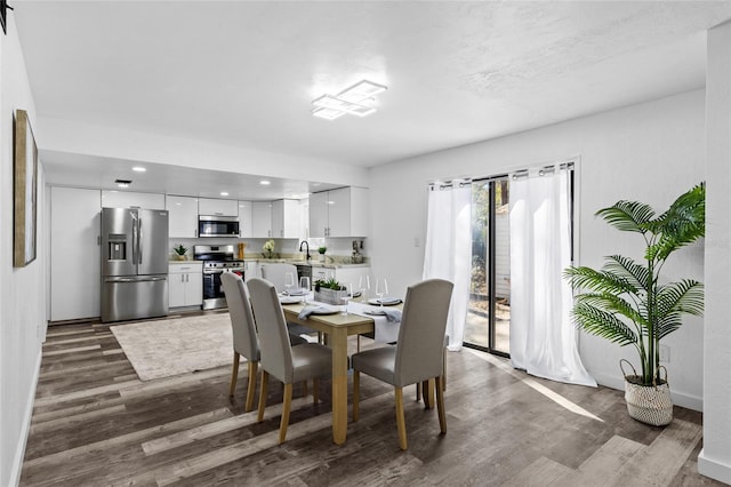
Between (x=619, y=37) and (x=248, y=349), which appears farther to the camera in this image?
(x=248, y=349)

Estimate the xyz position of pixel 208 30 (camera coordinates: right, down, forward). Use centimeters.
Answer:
(-84, -114, 218)

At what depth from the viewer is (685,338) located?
313 centimetres

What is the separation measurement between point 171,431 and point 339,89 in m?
2.65

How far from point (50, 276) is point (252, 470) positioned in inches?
223

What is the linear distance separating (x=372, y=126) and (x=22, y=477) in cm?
356

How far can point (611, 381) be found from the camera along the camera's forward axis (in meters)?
3.56

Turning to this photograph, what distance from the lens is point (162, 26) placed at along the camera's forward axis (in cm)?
215

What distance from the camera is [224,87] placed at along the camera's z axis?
296cm

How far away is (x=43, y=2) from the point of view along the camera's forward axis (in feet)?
6.39

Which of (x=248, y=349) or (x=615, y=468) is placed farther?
(x=248, y=349)

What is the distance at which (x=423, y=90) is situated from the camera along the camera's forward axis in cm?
305

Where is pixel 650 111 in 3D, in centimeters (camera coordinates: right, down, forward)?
(231, -107, 331)

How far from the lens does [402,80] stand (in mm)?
2854

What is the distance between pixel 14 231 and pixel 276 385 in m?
2.26

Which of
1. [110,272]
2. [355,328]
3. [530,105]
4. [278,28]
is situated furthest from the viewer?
[110,272]

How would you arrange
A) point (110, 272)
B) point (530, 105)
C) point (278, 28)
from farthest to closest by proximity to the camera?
point (110, 272) > point (530, 105) > point (278, 28)

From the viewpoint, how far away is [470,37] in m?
2.25

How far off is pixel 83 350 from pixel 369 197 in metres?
4.11

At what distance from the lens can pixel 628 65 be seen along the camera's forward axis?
264 centimetres

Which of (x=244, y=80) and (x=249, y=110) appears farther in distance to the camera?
(x=249, y=110)

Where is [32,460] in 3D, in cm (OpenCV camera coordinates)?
(-194, 126, 238)

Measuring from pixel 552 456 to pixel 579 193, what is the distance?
2343mm
